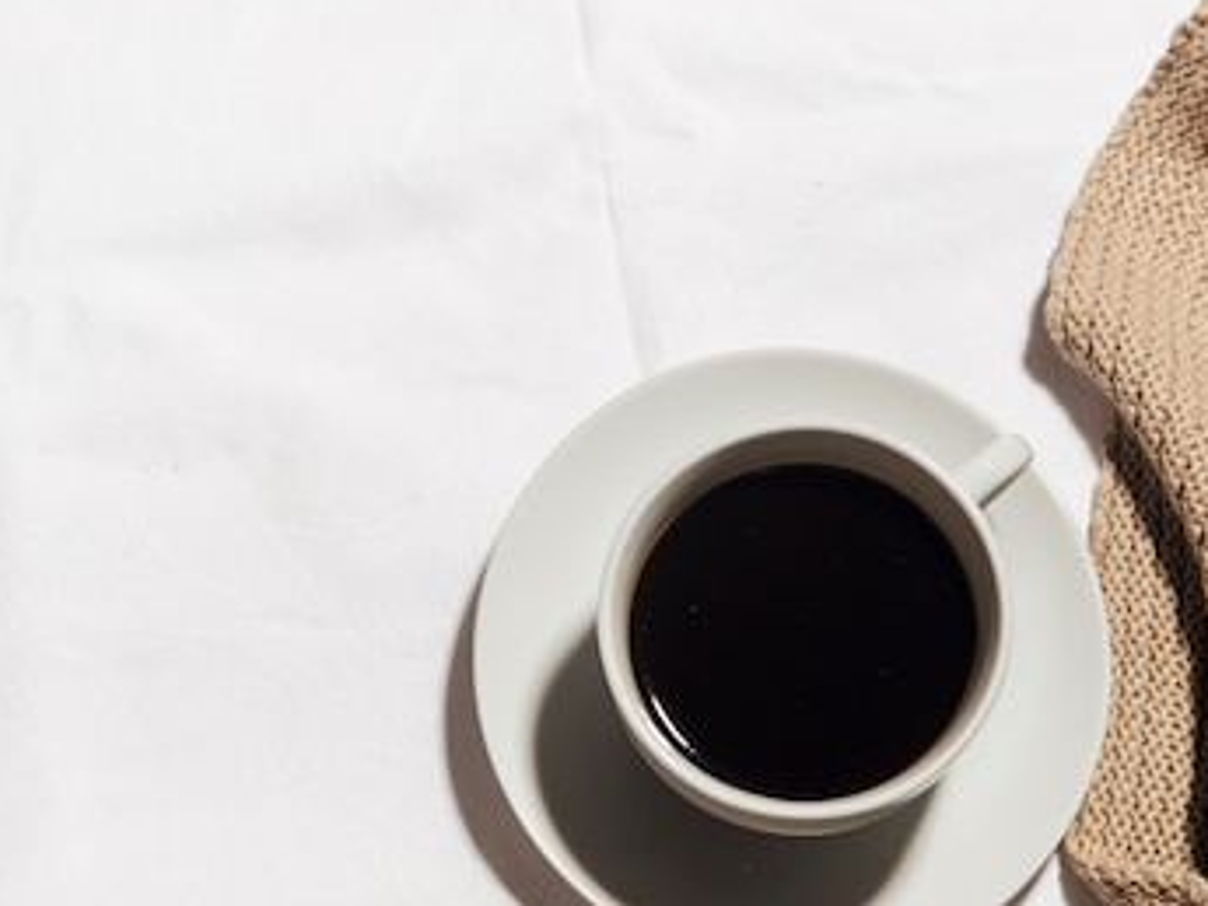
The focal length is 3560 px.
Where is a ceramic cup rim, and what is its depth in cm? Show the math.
Pixel: (807, 453)
Edges: (705, 809), (901, 439)
Apparent size = sqrt((901 - 705)^2 + (809 - 439)^2) = 419 px
True size ≈ 9.3 cm
Distance from the camera = focal length * true size / apparent size = 3560 * 9.3 / 419 = 79.0 cm
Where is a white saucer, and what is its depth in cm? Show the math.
Pixel: (726, 862)
Edges: (502, 533), (1048, 855)
Apparent size = sqrt((1048 - 502)^2 + (855 - 533)^2) = 634 px
True size ≈ 14.8 cm
Distance from the camera = focal length * true size / apparent size = 3560 * 14.8 / 634 = 83.1 cm
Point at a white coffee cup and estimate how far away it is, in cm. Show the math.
Pixel: (810, 620)
Edges: (639, 750), (1031, 453)
Apparent size = sqrt((1031 - 639)^2 + (750 - 453)^2) = 492 px
True size ≈ 11.1 cm
Distance from the camera = focal length * true size / apparent size = 3560 * 11.1 / 492 = 80.3 cm
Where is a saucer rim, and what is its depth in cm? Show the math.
Pixel: (702, 425)
Edges: (561, 439), (1045, 858)
Apparent size = sqrt((1045 - 561)^2 + (858 - 439)^2) = 640 px
True size ≈ 15.0 cm
Distance from the camera = focal length * true size / apparent size = 3560 * 15.0 / 640 = 83.4 cm
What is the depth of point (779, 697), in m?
0.801
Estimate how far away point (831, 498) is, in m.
0.808
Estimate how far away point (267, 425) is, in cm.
85.7
